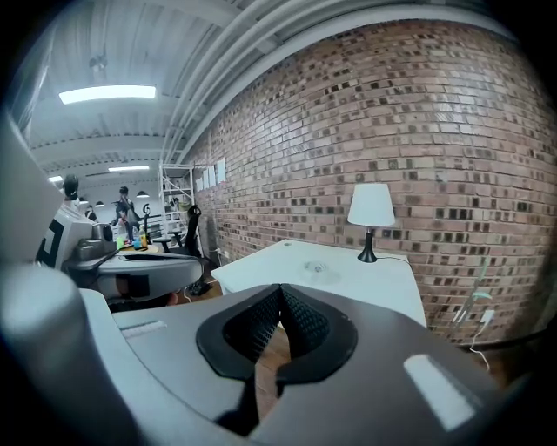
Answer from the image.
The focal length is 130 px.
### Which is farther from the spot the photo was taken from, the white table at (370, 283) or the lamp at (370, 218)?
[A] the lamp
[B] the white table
[A]

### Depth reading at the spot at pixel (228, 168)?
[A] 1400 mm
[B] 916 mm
[A]

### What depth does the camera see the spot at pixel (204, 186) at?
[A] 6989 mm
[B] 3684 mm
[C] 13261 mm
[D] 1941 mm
[D]

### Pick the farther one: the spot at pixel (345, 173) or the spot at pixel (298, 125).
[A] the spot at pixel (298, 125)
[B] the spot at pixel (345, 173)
[A]

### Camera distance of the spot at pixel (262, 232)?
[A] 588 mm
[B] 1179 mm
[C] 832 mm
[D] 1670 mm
[B]

